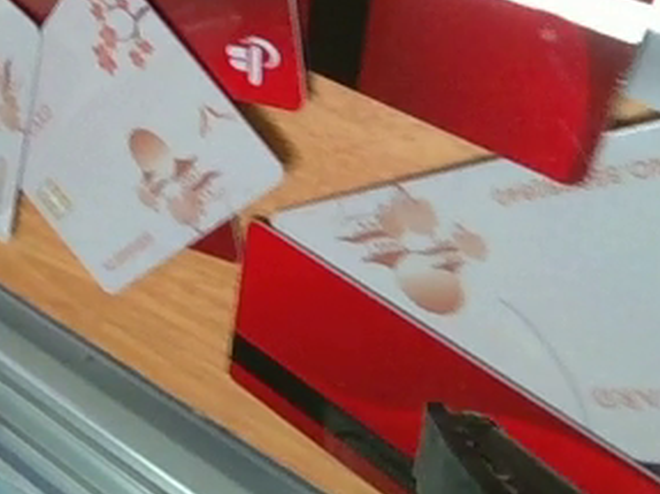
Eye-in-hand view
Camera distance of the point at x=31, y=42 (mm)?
183
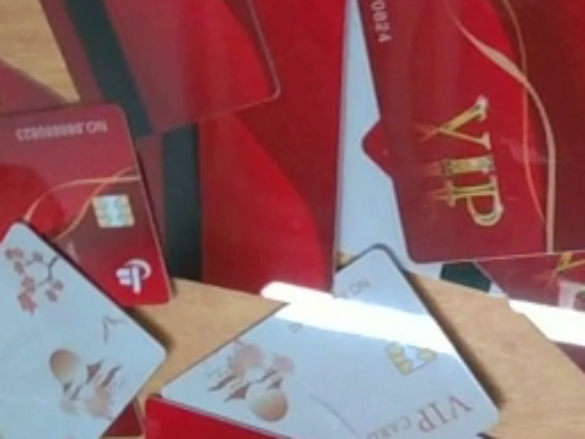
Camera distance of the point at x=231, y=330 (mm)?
245
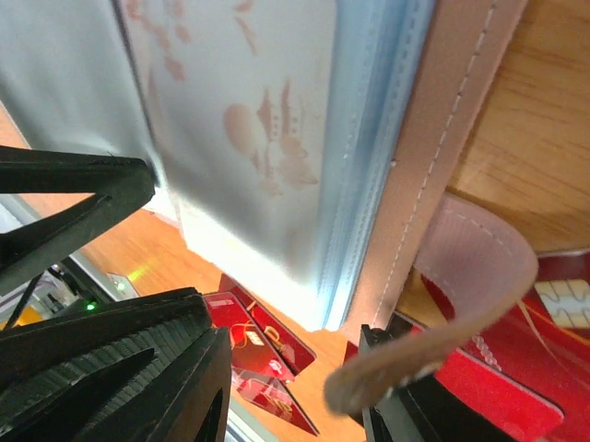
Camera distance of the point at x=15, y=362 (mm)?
66
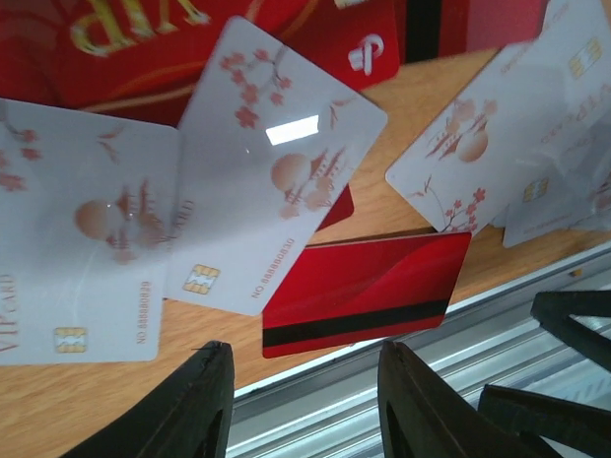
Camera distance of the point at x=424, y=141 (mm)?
128
